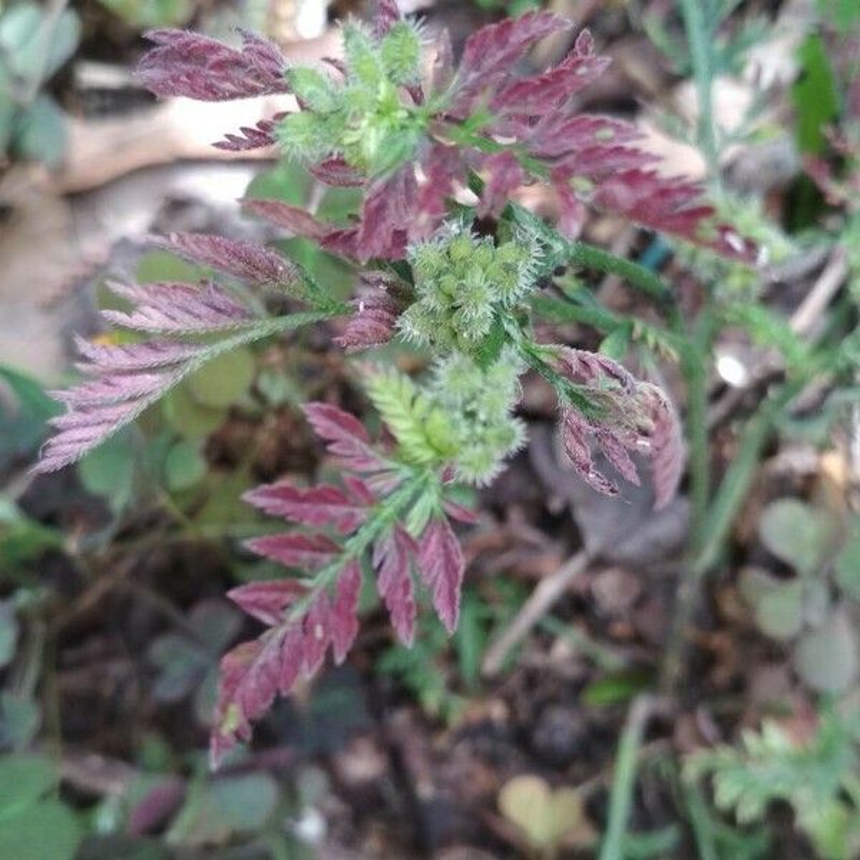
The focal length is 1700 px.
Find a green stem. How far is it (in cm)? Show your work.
Pixel: (721, 525)
Edges: (661, 688), (784, 384)
Apparent size = √((784 − 661)² + (688 − 384)²) = 328 px
Real size ≈ 4.5 cm
Distance from the camera = focal length × real size / apparent size = 1700 × 4.5 / 328 = 23.3 cm
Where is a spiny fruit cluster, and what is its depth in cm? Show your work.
Pixel: (359, 103)
Edges: (304, 162), (419, 33)
Apparent size = √((419 − 304)² + (162 − 33)²) = 173 px
Real size ≈ 1.4 cm
Distance from the camera = focal length × real size / apparent size = 1700 × 1.4 / 173 = 13.8 cm
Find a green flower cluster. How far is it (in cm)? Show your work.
Pixel: (453, 414)
Edges: (373, 403), (523, 424)
Apparent size = √((523 − 373)² + (424 − 403)²) = 151 px
Real size ≈ 1.4 cm
Distance from the camera = focal length × real size / apparent size = 1700 × 1.4 / 151 = 15.8 cm
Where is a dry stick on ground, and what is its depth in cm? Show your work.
Pixel: (533, 611)
Edges: (482, 671), (585, 551)
Apparent size = √((585 − 482)² + (671 − 551)²) = 158 px
Real size ≈ 2.3 cm
Distance from the camera = focal length × real size / apparent size = 1700 × 2.3 / 158 = 24.7 cm
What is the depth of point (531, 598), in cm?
25.0
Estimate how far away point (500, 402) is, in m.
0.16
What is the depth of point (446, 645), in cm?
24.9
